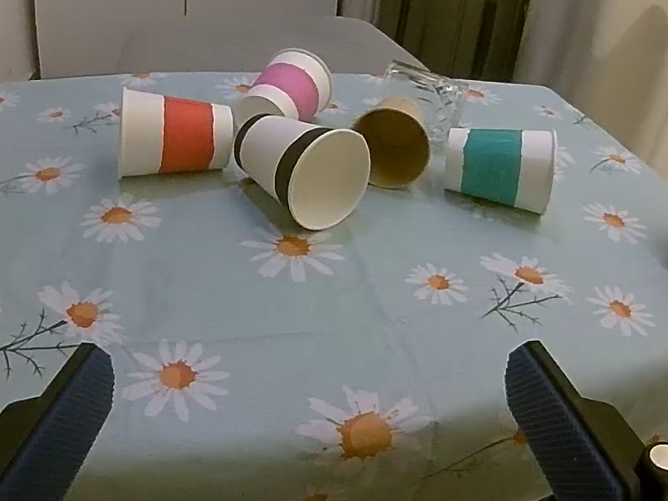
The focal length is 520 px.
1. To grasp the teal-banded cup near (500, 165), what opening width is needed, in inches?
2.3 inches
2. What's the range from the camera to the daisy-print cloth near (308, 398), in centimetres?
25.4 centimetres
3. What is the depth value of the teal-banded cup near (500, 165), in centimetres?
39.8 centimetres
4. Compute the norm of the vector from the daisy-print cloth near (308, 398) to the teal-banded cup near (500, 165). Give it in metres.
0.246 metres
